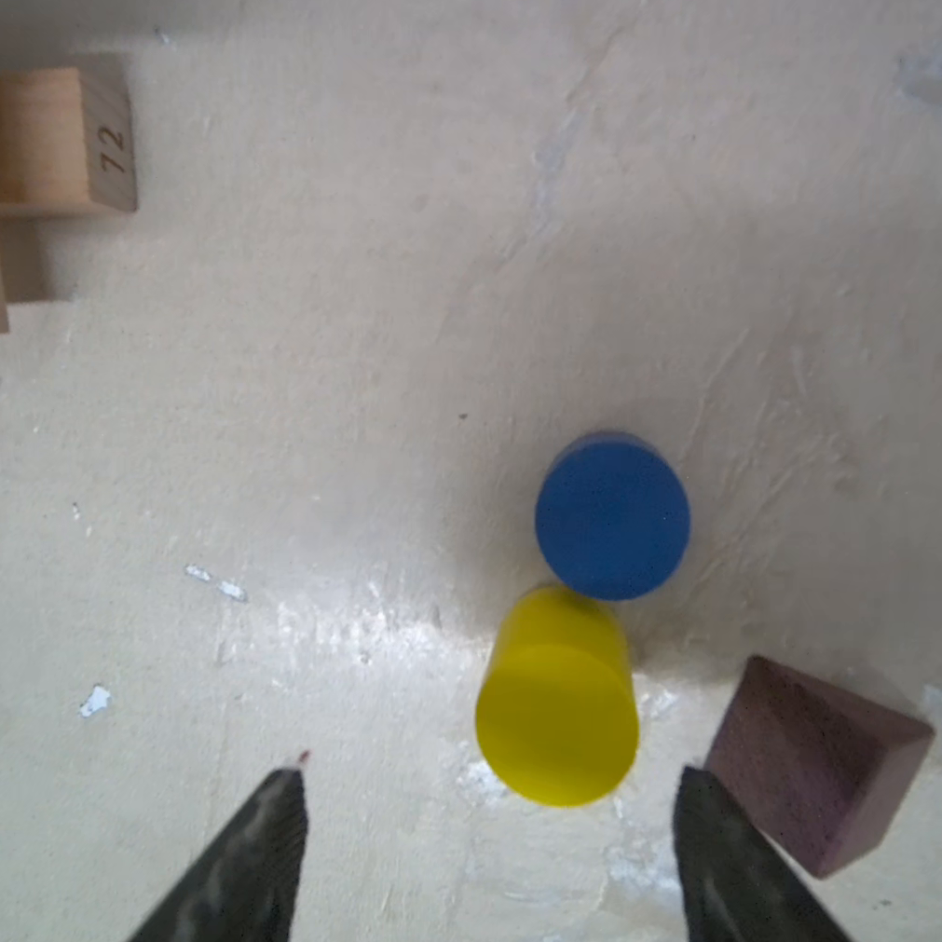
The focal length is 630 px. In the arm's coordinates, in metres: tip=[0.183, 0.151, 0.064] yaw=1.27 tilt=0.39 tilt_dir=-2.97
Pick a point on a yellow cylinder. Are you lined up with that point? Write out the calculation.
Yellow cylinder: at (553, 703)
Spot straight below the gripper: (507, 733)
Error right in the picture ≈ 0.008 m
Error up in the picture ≈ 0.007 m
Picture right, in the arm's axes = (cos(yaw), sin(yaw)) = (cos(1.27), sin(1.27)) = (0.296, 0.955)
Picture up, in the arm's axes = (-sin(yaw), cos(yaw)) = (-0.955, 0.296)
Move = error right · picture right + error up · picture up = 0.008 · (0.296, 0.955) + 0.007 · (-0.955, 0.296) = (-0.004, 0.010) m
Goal = tip + move = (0.183, 0.151) + (-0.004, 0.010) = (0.179, 0.161) m
Length of the move = √((-0.004)² + 0.010²) = 0.011 m
Lined up (within 0.02 m)? 0.011 < 0.02, so yes
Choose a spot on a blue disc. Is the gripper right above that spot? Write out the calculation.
Blue disc: at (609, 521)
Spot straight below the gripper: (507, 733)
Error right in the picture ≈ 0.018 m
Error up in the picture ≈ 0.036 m
Picture right, in the arm's axes = (cos(yaw), sin(yaw)) = (cos(1.27), sin(1.27)) = (0.296, 0.955)
Picture up, in the arm's axes = (-sin(yaw), cos(yaw)) = (-0.955, 0.296)
Move = error right · picture right + error up · picture up = 0.018 · (0.296, 0.955) + 0.036 · (-0.955, 0.296) = (-0.029, 0.028) m
Goal = tip + move = (0.183, 0.151) + (-0.029, 0.028) = (0.154, 0.179) m
Length of the move = √((-0.029)² + 0.028²) = 0.040 m
Lined up (within 0.02 m)? 0.040 ≥ 0.02, so no
